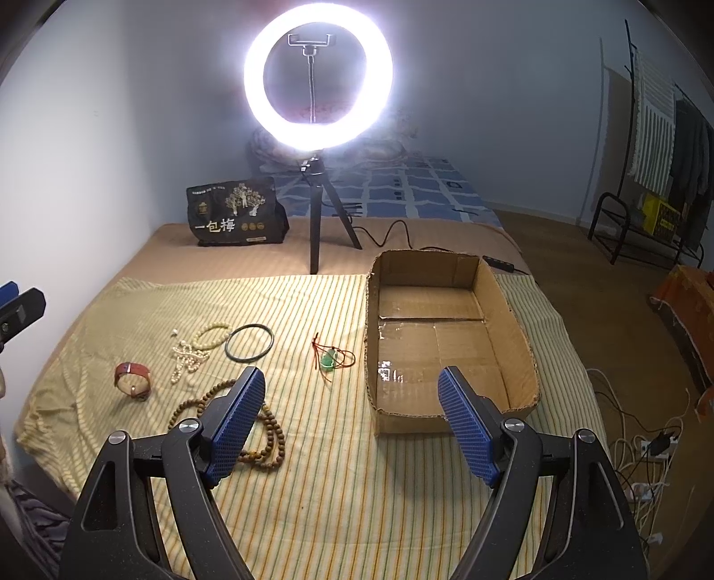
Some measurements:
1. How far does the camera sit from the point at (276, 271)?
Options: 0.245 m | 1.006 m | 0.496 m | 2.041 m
0.496 m
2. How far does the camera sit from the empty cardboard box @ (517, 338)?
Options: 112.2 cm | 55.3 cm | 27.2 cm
27.2 cm
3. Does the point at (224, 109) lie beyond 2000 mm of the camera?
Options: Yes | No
No
